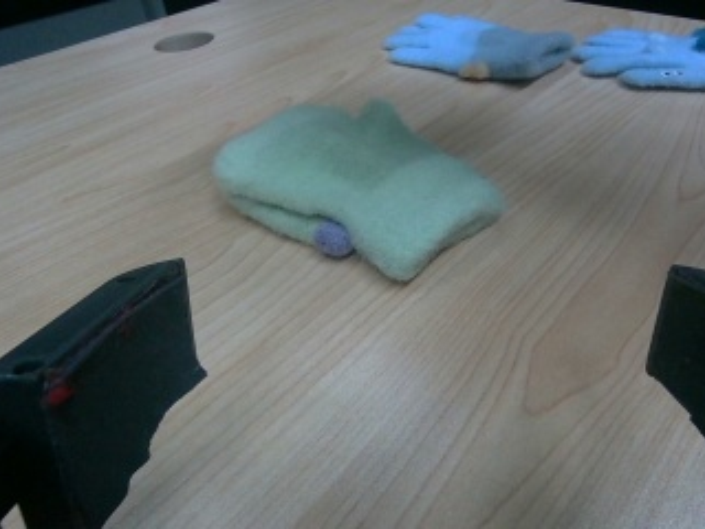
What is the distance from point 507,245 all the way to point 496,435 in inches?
3.16

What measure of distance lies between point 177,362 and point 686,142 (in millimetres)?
253

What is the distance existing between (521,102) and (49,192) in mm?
257

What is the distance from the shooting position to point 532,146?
0.24 m

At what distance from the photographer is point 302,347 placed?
0.16m

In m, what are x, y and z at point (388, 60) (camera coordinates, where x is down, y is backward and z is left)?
(-0.142, -0.333, -0.026)

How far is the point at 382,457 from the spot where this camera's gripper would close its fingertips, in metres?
0.05

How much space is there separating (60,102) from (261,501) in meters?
0.32

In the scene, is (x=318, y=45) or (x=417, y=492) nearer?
(x=417, y=492)

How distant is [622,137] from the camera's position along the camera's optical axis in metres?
0.23

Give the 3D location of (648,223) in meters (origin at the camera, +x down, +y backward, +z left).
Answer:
(-0.016, -0.185, -0.119)

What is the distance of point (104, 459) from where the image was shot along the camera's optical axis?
6.9 centimetres

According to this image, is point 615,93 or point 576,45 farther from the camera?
point 576,45

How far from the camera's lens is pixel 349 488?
0.12 meters

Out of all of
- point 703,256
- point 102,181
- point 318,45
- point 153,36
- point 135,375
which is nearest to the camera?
point 135,375

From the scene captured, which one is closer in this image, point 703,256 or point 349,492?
point 349,492

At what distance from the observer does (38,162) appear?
273 mm

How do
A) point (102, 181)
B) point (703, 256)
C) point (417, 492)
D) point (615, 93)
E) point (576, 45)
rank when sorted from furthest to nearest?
point (576, 45) > point (615, 93) > point (102, 181) > point (703, 256) > point (417, 492)

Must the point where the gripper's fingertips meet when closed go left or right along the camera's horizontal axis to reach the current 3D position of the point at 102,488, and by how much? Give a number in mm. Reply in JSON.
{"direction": "left", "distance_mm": 50}

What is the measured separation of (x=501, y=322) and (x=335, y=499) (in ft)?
0.25

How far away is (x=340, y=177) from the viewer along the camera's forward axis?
0.640 ft

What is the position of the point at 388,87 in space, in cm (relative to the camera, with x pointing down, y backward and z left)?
(-11.3, -30.4, -2.3)

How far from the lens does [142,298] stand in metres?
0.08

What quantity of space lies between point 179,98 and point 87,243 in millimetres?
151

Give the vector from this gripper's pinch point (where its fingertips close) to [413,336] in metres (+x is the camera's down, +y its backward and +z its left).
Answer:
(0.016, -0.043, -0.005)

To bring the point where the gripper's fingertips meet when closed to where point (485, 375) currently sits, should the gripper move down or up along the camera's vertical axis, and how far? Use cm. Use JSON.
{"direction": "down", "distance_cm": 2.6}

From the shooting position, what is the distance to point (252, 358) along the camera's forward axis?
0.16m
